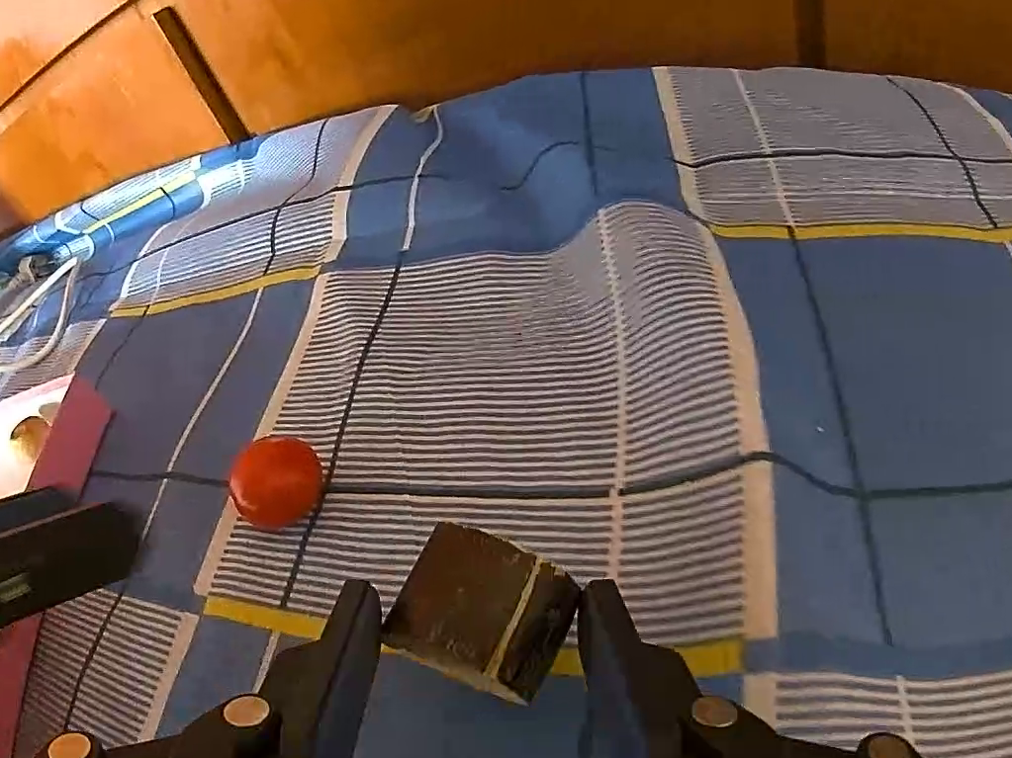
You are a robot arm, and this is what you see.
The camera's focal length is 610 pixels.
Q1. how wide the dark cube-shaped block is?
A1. 33mm.

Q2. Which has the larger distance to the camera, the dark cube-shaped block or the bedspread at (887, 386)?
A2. The bedspread.

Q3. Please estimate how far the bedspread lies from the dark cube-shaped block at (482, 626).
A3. 138mm.

